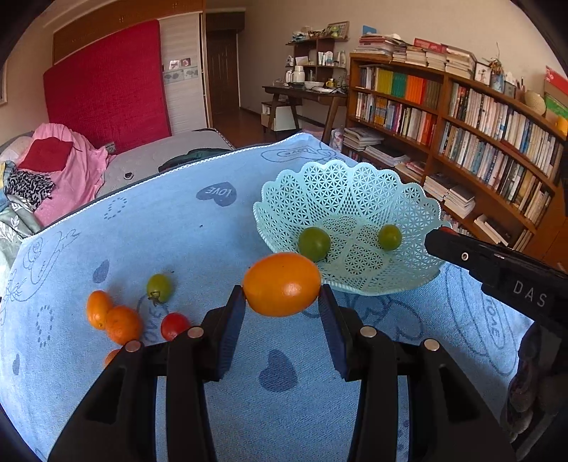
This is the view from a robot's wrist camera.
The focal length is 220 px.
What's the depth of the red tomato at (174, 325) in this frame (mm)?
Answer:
Maybe 156 mm.
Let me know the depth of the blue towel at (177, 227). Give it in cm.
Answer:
About 27.6 cm from the camera.
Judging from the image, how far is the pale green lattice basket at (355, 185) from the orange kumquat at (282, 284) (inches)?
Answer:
Best guess: 9.2 in.
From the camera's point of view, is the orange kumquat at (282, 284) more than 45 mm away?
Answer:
yes
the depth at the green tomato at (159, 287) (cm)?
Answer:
18.4 cm from the camera.
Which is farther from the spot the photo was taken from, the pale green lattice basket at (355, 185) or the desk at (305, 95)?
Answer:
I think the desk.
